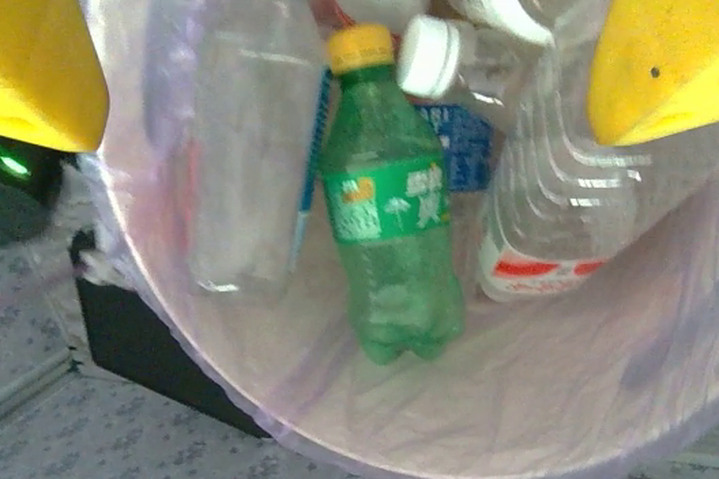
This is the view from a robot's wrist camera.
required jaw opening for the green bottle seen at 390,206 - 5.9 cm
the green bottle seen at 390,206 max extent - 16.0 cm
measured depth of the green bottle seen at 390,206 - 24.4 cm
